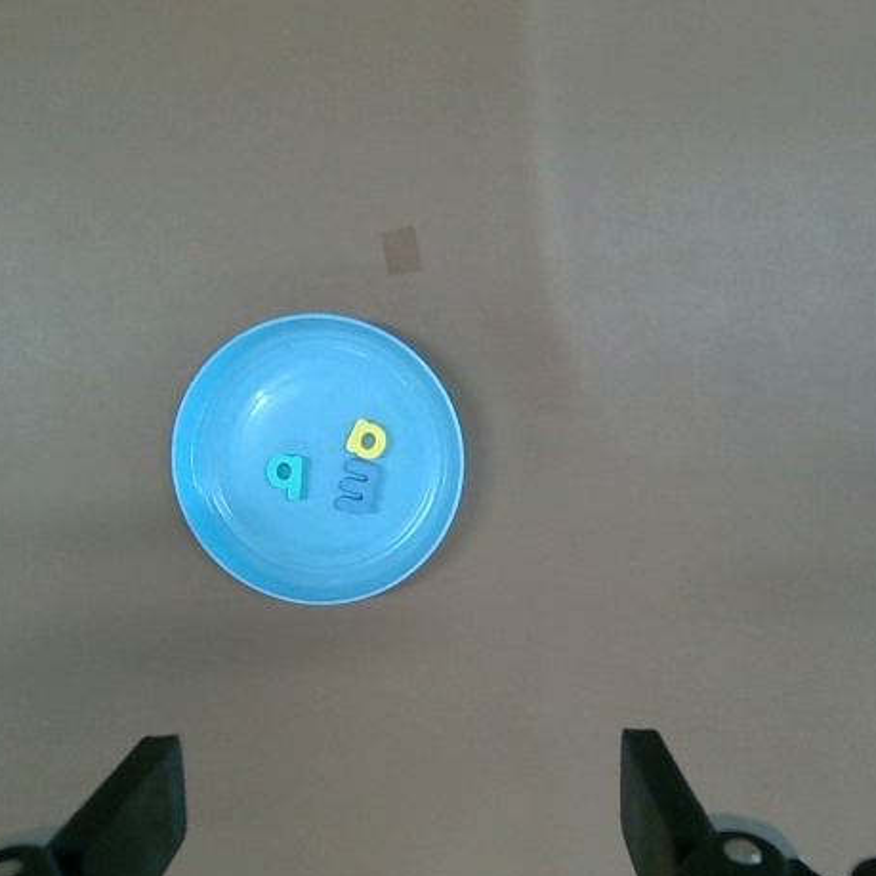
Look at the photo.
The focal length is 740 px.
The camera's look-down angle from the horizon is 85 deg.
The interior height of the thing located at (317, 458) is 1.8 cm.
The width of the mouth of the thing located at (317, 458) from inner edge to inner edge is 18.8 cm.
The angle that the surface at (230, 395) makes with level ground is 23 deg.
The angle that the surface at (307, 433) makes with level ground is 0 deg.
